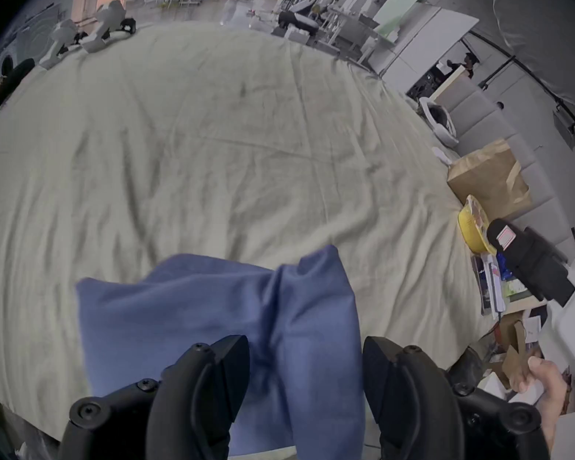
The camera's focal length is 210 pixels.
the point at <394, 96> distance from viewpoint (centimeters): 73.6
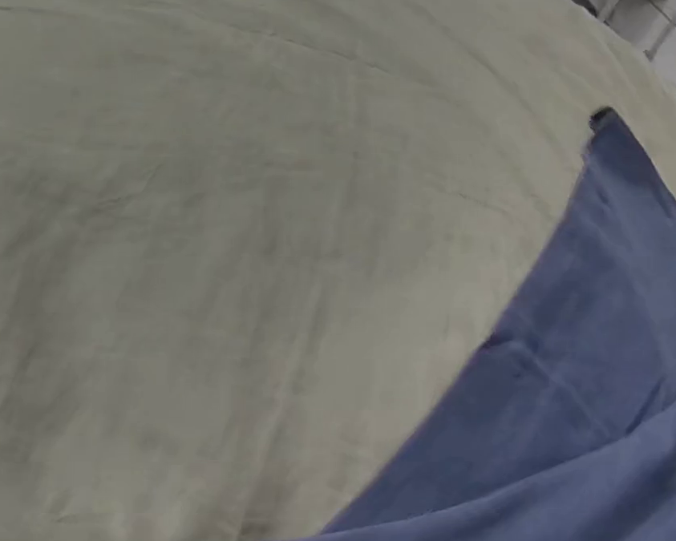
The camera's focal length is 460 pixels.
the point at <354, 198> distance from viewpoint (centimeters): 17.7
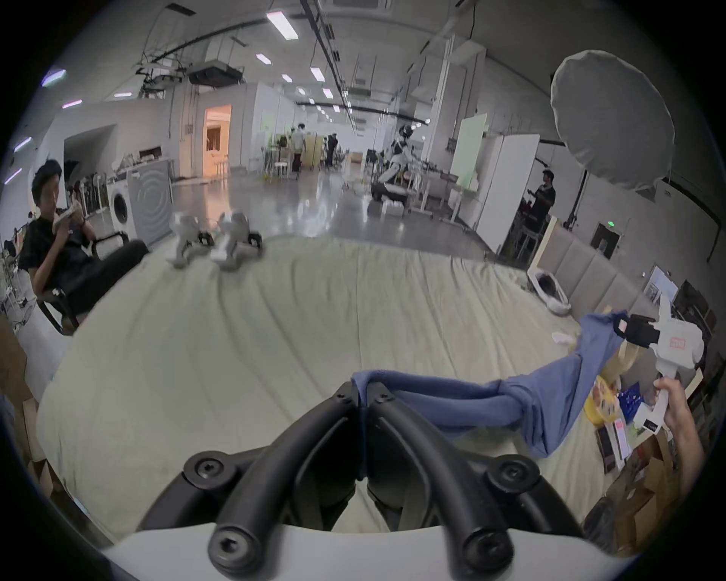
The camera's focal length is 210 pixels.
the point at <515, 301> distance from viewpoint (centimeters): 75.8
